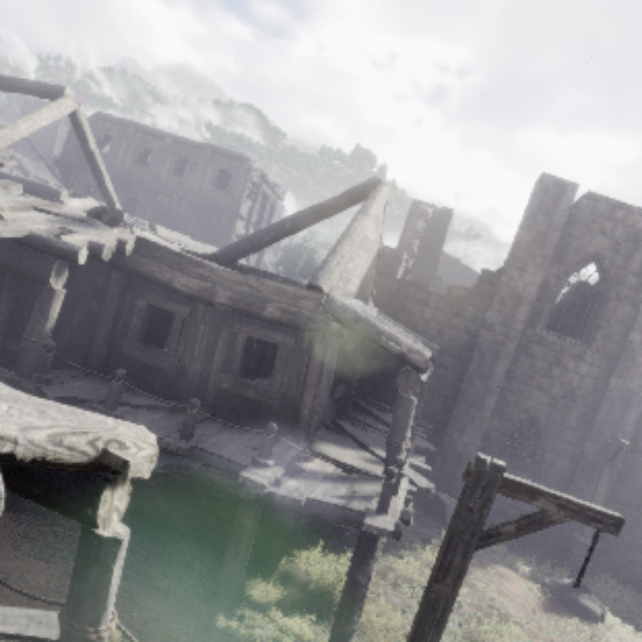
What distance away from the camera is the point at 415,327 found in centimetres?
2400

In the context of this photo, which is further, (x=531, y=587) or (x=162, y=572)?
(x=531, y=587)

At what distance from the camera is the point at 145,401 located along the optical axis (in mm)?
12919

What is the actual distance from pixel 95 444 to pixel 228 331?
30.2 ft

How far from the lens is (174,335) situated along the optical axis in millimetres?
14166

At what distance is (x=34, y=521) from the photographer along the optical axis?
11895 millimetres

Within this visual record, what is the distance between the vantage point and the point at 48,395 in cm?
1162

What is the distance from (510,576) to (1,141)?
675 inches

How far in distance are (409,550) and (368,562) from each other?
260 inches

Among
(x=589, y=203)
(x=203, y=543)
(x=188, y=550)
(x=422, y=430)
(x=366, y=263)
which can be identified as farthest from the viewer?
(x=589, y=203)

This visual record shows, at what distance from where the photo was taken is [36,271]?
1234 centimetres

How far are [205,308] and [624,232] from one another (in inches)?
625

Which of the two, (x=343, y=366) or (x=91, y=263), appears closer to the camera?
(x=91, y=263)

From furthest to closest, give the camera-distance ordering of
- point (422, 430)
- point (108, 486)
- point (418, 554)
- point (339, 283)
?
1. point (422, 430)
2. point (418, 554)
3. point (339, 283)
4. point (108, 486)

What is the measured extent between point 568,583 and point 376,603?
234 inches

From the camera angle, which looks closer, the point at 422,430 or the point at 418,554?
the point at 418,554

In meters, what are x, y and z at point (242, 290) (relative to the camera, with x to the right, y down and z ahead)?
(-1.64, -0.57, 13.94)

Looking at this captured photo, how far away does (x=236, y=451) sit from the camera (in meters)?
11.9

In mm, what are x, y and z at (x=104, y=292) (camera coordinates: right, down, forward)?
(-4716, -550, 14521)

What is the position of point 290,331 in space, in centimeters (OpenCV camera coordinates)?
(-64, 28, 1374)

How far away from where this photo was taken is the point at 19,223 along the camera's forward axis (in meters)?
12.3

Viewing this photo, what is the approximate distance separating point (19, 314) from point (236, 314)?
501 centimetres

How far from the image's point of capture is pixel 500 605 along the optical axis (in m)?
15.2
